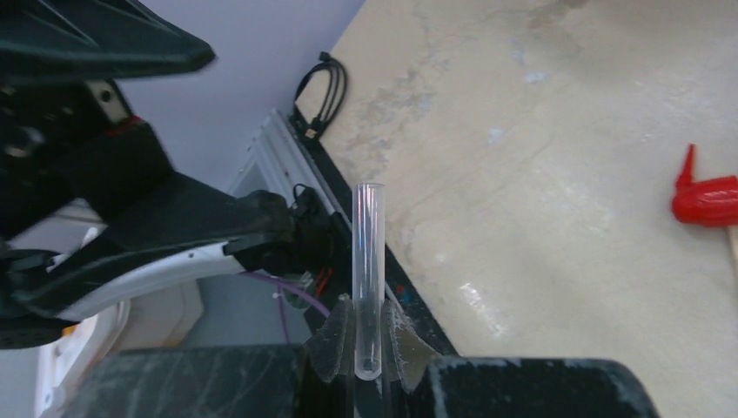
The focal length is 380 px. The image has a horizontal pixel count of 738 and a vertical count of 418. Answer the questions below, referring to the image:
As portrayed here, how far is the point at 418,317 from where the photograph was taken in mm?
426

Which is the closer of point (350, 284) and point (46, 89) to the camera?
point (46, 89)

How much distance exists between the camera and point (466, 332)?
0.386 m

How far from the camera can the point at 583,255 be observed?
33.1 centimetres

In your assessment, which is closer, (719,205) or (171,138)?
(719,205)

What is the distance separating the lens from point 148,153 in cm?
21.0

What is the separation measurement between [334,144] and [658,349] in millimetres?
450

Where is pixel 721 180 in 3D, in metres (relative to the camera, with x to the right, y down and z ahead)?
(0.233, -0.022, 0.252)

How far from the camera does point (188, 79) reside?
1.873 ft

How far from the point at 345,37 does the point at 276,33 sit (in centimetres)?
10.9

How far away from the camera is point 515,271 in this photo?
1.202 ft

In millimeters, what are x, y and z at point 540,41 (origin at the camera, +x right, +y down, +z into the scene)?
(173, -180, 393)

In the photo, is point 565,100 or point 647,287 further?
point 565,100

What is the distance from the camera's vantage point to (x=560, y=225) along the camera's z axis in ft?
1.142

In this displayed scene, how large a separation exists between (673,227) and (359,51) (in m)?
0.458

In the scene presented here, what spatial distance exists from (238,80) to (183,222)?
18.78 inches

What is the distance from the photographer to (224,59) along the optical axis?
57.7cm
